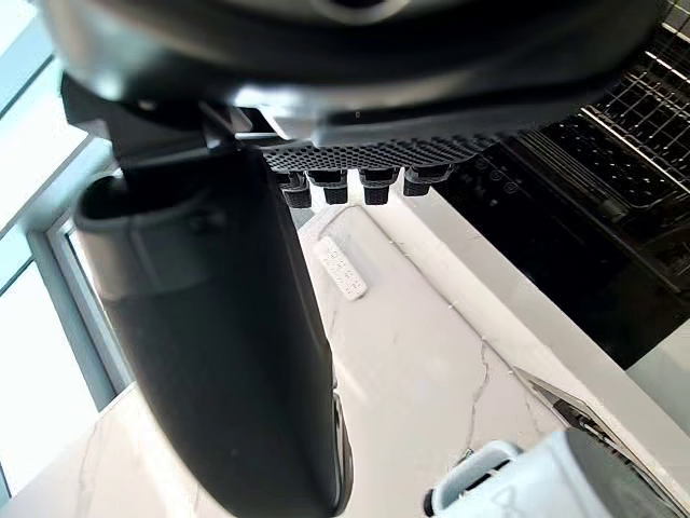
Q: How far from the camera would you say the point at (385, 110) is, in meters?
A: Around 0.052 meters.
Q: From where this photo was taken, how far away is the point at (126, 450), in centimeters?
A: It's 69.7 centimeters away.
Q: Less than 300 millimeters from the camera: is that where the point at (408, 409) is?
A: no
